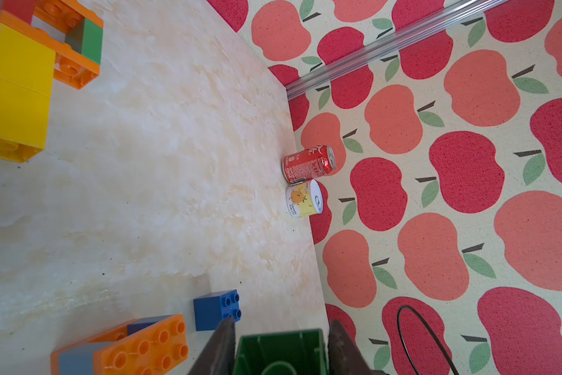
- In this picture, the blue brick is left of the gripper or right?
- left
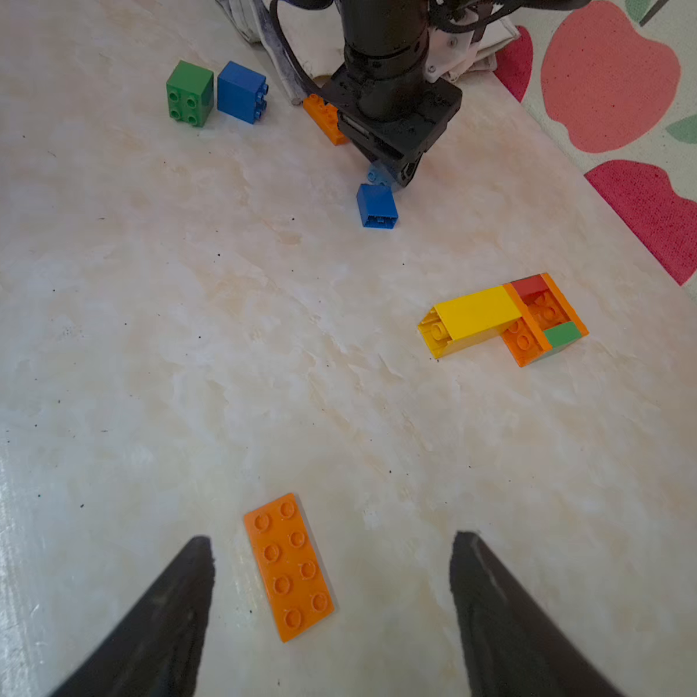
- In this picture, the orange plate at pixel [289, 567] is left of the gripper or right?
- left
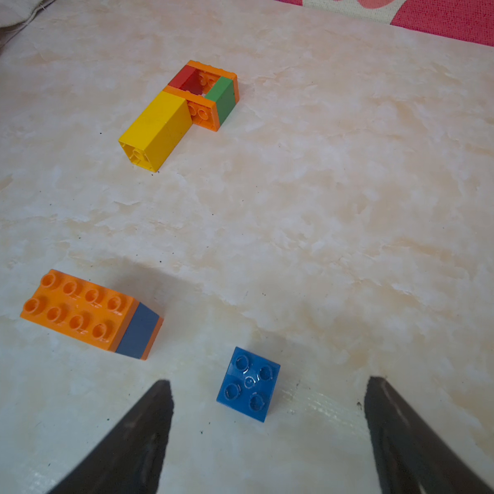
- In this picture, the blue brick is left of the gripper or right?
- left
